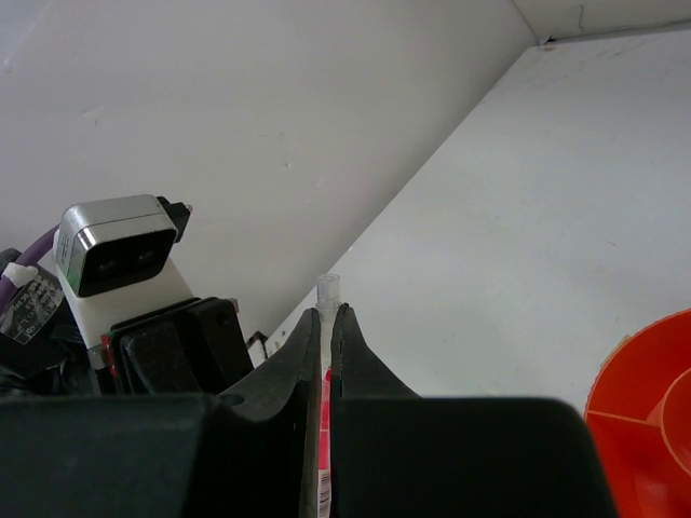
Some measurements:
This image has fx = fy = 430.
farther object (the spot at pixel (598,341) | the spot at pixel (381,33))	The spot at pixel (381,33).
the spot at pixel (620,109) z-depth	0.48 m.
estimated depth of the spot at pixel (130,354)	0.19 m.
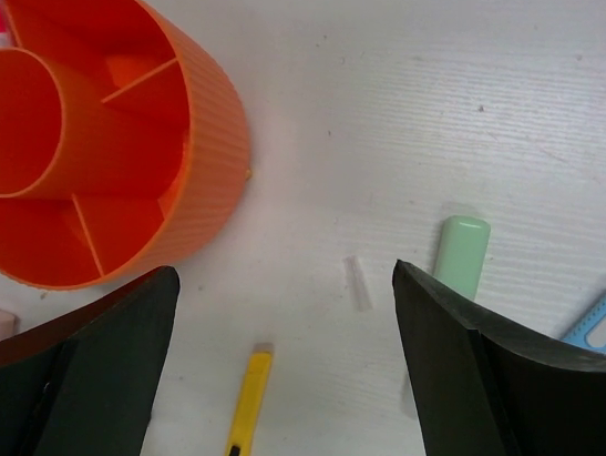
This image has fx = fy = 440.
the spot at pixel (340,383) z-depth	0.27 m.
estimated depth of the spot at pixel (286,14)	0.27 m.
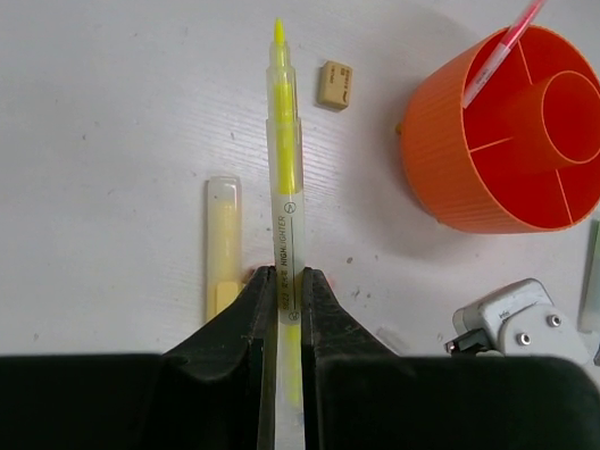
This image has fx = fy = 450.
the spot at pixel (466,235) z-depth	0.39 m.
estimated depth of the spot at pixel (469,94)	0.32 m.
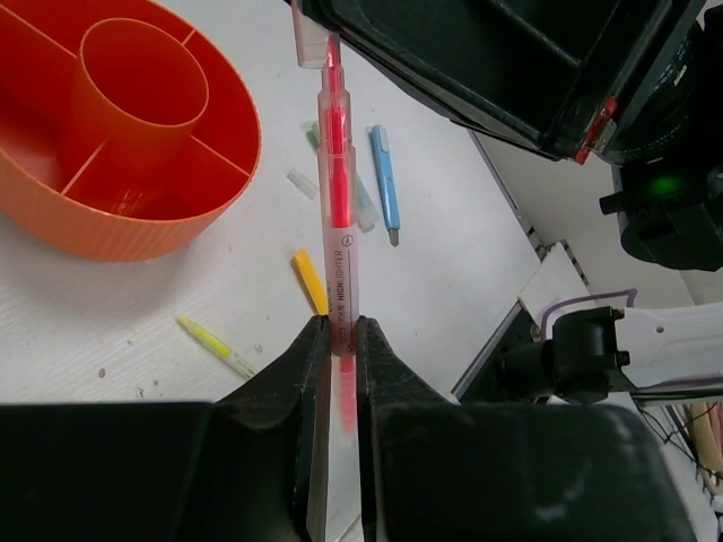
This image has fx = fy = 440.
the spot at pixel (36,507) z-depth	0.03 m.
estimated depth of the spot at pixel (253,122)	0.29 m.
